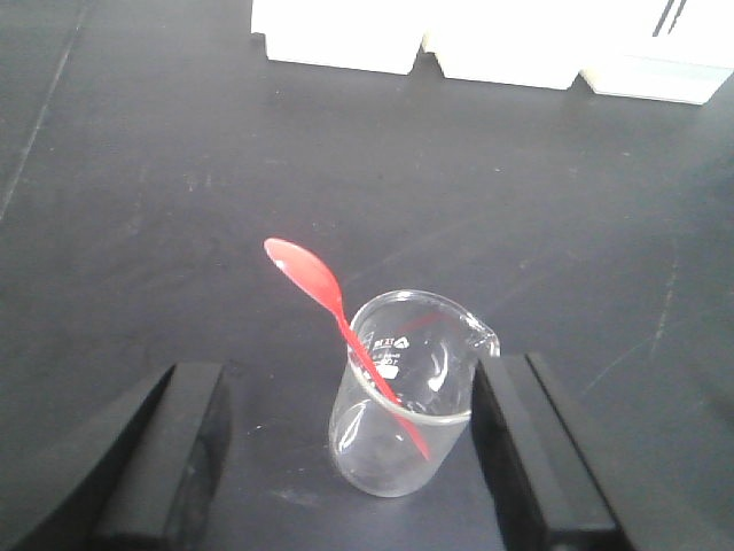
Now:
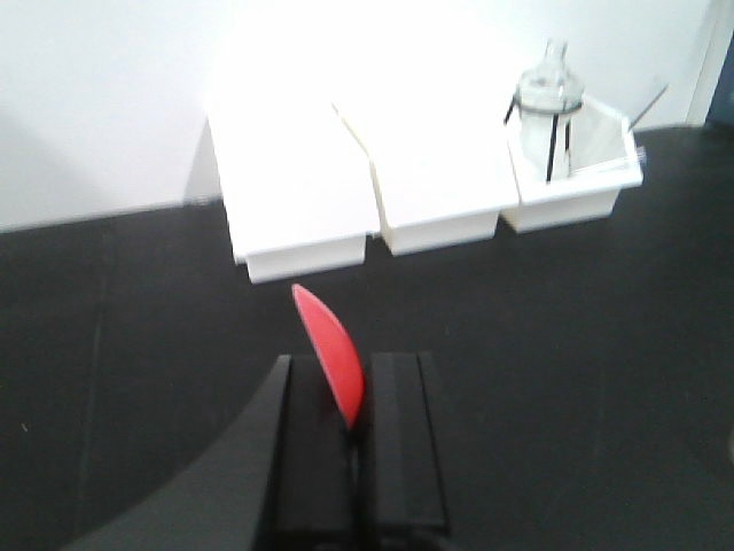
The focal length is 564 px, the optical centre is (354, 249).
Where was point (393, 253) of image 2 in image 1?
[445, 74]
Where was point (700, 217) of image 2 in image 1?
out of view
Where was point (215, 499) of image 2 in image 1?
on the gripper
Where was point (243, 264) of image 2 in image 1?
[261, 34]
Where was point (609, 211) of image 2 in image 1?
[705, 100]
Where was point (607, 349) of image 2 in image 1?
[681, 236]
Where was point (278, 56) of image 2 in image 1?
out of view
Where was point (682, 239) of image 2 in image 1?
out of view
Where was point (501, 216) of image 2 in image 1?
[582, 68]
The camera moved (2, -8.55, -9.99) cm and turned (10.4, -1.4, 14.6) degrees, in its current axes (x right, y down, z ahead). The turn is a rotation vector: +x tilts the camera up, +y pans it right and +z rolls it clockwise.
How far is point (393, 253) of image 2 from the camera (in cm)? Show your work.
Match in image 1: (445, 74)
Lens distortion: small
With the camera's turn undone = (445, 74) rotated by (-10.4, 1.4, -14.6) degrees = (422, 162)
Parallax in y = 162 − 253 = -91 px
Pixels from centre = 162 − 249 = -87 px
Depth = (focal length × move down − pixels from centre × move ahead) ÷ parallax = (564 × (-8.55) − (-87) × (-9.99)) ÷ (-91) = (-4822.2 − 869.13) ÷ (-91) = -5691.33 ÷ (-91) = 62.5 cm
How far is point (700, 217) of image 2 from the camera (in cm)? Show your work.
Match in image 1: out of view, so can't triangulate
Depth ≈ 68.9 cm
